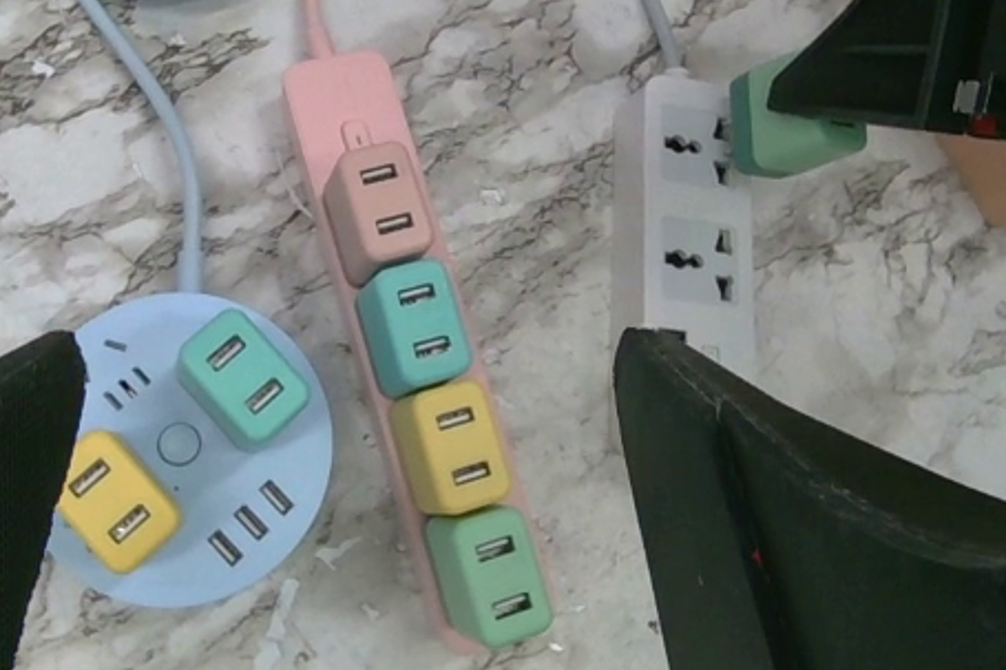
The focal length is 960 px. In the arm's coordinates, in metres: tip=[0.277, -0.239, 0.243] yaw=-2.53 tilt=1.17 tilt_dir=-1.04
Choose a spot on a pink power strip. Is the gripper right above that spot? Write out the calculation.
Pink power strip: at (337, 87)
Spot straight below the gripper: (269, 432)
Error right in the image ≈ 0.025 m
Error up in the image ≈ 0.137 m
Image right, in the arm's axes = (cos(yaw), sin(yaw)) = (cos(-2.53), sin(-2.53)) = (-0.819, -0.574)
Image up, in the arm's axes = (-sin(yaw), cos(yaw)) = (0.574, -0.819)
Move = error right * image right + error up * image up = 0.025 * (-0.819, -0.574) + 0.137 * (0.574, -0.819) = (0.058, -0.127) m
Goal = tip + move = (0.277, -0.239) + (0.058, -0.127) = (0.335, -0.366) m
Distance to move = sqrt(0.058^2 + (-0.127)^2) = 0.140 m
Lined up (within 0.02 m)? 0.140 >= 0.02, so no
